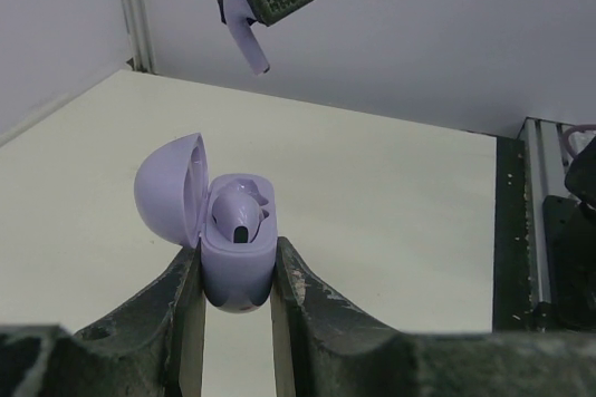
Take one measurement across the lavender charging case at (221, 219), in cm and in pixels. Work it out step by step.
Real size ≈ 4.6 cm
Edge pixels: (162, 147), (270, 279)
Size in pixels = √((270 - 162)² + (279 - 147)²) = 171 px
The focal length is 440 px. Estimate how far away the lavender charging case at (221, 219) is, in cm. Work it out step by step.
Distance from the camera = focal length · real size / size in pixels = 440 · 4.6 / 171 = 11.8 cm
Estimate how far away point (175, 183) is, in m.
0.110
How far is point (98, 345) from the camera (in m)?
0.066
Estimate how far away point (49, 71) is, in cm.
73.2
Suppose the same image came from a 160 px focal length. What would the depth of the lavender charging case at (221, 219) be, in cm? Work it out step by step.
Distance from the camera = focal length · real size / size in pixels = 160 · 4.6 / 171 = 4.3 cm
